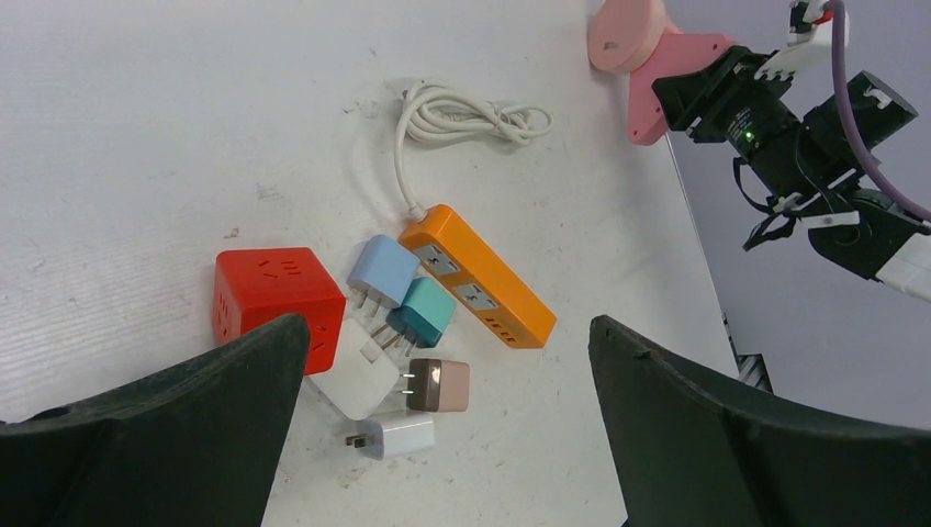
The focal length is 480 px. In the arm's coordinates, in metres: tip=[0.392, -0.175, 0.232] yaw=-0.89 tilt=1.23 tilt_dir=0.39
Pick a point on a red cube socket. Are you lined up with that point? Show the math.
Red cube socket: pixel (272, 282)
Going straight down, the gripper lands at: (249, 352)
Gap right in the image ≈ -0.009 m (as if seen from straight overhead; perspective puts the point's pixel right of the landing spot)
Gap up in the image ≈ 0.036 m
Image right, in the arm's axes = (cos(yaw), sin(yaw)) = (cos(-0.89), sin(-0.89)) = (0.629, -0.777)
Image up, in the arm's axes = (-sin(yaw), cos(yaw)) = (0.777, 0.629)
Move = gap right × image right + gap up × image up = -0.009 × (0.629, -0.777) + 0.036 × (0.777, 0.629) = (0.022, 0.030) m
New position = tip + move = (0.392, -0.175) + (0.022, 0.030) = (0.414, -0.145) m
Length of the move = √(0.022² + 0.030²) = 0.037 m
Lined up (within 0.02 m)? 0.037 ≥ 0.02, so no
